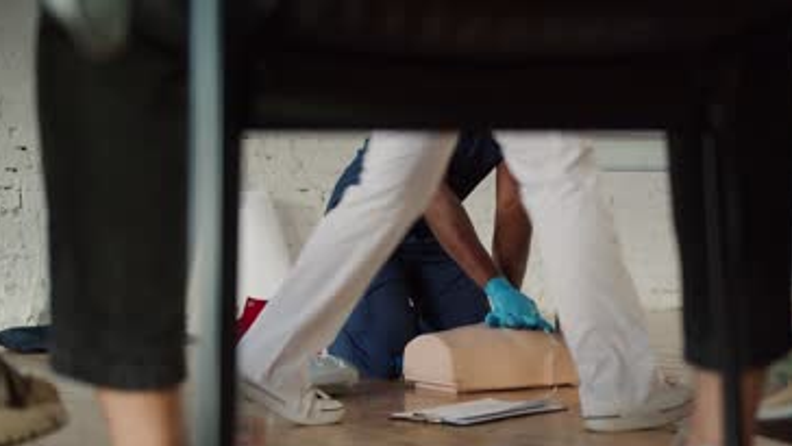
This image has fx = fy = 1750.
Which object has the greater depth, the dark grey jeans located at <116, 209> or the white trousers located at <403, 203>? The white trousers.
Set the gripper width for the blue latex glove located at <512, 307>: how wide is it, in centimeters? 10.0 cm.
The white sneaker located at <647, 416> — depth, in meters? 3.710 m.
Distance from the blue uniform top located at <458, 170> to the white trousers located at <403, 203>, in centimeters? 124.5 cm.
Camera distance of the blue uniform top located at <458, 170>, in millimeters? 4811 mm.
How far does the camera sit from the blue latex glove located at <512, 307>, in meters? 4.510 m.
